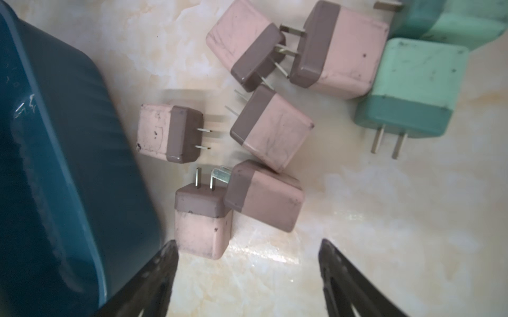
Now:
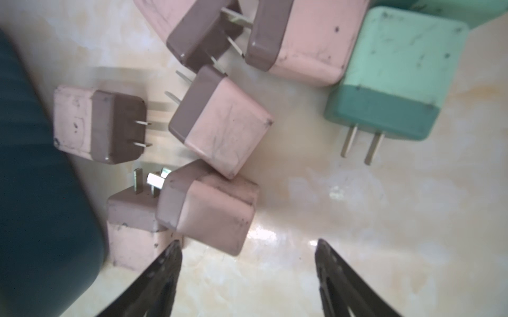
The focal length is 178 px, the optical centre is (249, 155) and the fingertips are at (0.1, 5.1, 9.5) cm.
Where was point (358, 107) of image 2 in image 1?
[384, 112]
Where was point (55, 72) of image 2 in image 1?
[131, 94]
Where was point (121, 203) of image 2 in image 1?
[187, 194]
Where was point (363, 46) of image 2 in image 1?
[386, 66]
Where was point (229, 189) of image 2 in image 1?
[281, 178]
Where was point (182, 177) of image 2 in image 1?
[246, 168]
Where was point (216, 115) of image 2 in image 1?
[270, 121]
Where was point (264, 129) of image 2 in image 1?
[308, 131]
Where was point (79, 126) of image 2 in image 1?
[158, 133]
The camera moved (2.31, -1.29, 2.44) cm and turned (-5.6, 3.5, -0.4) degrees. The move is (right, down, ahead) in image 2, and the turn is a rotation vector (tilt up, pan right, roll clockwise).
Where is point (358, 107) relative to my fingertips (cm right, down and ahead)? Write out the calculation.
In image 1: (384, 112)
Lens distortion: small, but non-square pixels can throw off triangulation
Depth ~ 7.8 cm
Right of the camera = (x - centre x) * depth / focal length = (358 - 249) * 7.8 / 178 = 4.8 cm
Down from the camera = (y - centre y) * depth / focal length = (107 - 155) * 7.8 / 178 = -2.1 cm
Offset = (right, down, depth) - fingertips = (4.8, -2.1, 7.8) - (0.1, 5.1, 9.5) = (4.7, -7.2, -1.7) cm
If I closed now, would that point be between the fingertips? no
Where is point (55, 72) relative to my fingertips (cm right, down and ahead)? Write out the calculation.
In image 1: (131, 94)
Lens distortion: small
Corrected for the turn = (131, 94) rotated by (5.6, -3.5, 0.4) degrees = (110, 70)
Shift in x = 110 - 55 = 55 px
Pixels from centre = 110 - 249 = -139 px
Depth = (focal length * move right - pixels from centre * move ahead) / shift = (178 * 2.31 - (-139) * 2.44) / 55 = (411.18 - (-339.16)) / 55 = 750.34 / 55 = 13.6 cm
Right of the camera ~ -14.9 cm
Down from the camera ~ -5.9 cm
Offset = (right, down, depth) - fingertips = (-14.9, -5.9, 13.6) - (0.1, 5.1, 9.5) = (-15.0, -11.0, 4.1) cm
If I closed now, would that point be between the fingertips? no
